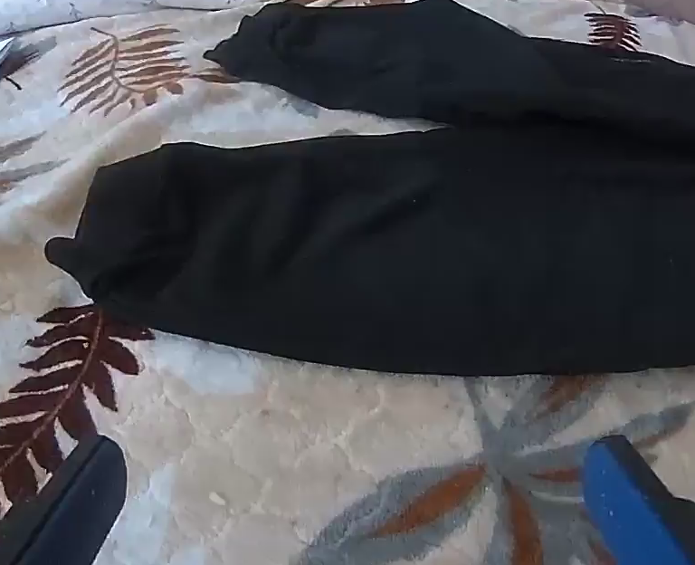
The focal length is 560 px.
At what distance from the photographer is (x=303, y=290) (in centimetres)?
25.0

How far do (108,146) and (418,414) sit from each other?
0.795 feet

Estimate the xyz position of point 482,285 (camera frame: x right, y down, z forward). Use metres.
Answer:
(0.062, 0.002, 0.251)

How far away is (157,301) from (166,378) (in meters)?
0.037

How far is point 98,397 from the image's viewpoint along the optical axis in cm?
21.3

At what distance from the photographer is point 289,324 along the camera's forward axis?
0.236 m

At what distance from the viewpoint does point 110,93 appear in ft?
1.219

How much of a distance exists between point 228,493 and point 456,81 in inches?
10.67

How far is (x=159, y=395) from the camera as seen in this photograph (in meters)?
0.216

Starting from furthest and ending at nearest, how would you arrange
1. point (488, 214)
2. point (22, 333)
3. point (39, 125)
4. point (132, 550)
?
point (39, 125) → point (488, 214) → point (22, 333) → point (132, 550)

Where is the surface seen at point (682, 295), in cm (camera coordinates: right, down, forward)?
(16.9, 0.7, 24.4)

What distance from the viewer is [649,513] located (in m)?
0.081

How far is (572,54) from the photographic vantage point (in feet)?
1.252

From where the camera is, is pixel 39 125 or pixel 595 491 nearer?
pixel 595 491

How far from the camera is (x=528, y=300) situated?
245 mm

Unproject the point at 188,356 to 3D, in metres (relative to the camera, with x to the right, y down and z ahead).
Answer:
(-0.067, 0.031, 0.228)

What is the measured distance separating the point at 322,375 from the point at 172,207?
120 millimetres

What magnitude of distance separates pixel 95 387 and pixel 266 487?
0.086 m

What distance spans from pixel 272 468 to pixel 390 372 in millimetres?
62

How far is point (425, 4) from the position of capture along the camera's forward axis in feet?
1.378

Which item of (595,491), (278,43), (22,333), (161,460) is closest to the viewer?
(595,491)

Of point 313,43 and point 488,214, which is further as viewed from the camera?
point 313,43

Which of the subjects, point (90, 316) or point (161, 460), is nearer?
point (161, 460)
